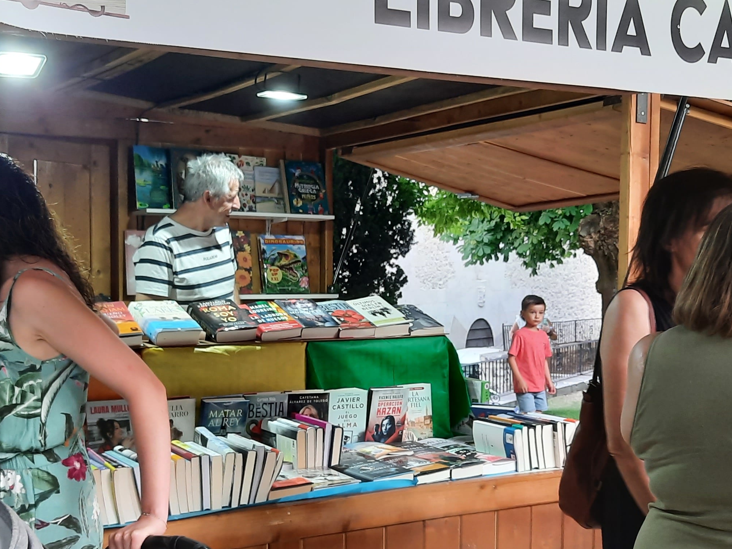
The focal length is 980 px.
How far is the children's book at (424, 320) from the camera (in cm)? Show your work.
Edges: (398, 305), (441, 335)
Actual span ~ 23.7 cm
Apparent span = sqrt((441 - 398)**2 + (335 - 305)**2) = 52 px
Depth = focal length * actual span / apparent span = 980 * 23.7 / 52 = 446.7 cm
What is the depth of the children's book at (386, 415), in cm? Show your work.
Edges: (386, 387), (387, 443)
Actual span ~ 25.3 cm
Apparent span = sqrt((387 - 386)**2 + (443 - 387)**2) = 56 px
Depth = focal length * actual span / apparent span = 980 * 25.3 / 56 = 442.8 cm
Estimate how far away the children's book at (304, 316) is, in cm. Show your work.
Edges: (273, 303), (337, 336)
Actual span ~ 30.6 cm
Apparent span = sqrt((337 - 273)**2 + (336 - 303)**2) = 72 px
Depth = focal length * actual span / apparent span = 980 * 30.6 / 72 = 416.5 cm
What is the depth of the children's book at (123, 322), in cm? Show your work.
Edges: (102, 301), (141, 347)
Actual span ~ 22.2 cm
Apparent span = sqrt((141 - 102)**2 + (347 - 301)**2) = 60 px
Depth = focal length * actual span / apparent span = 980 * 22.2 / 60 = 362.6 cm
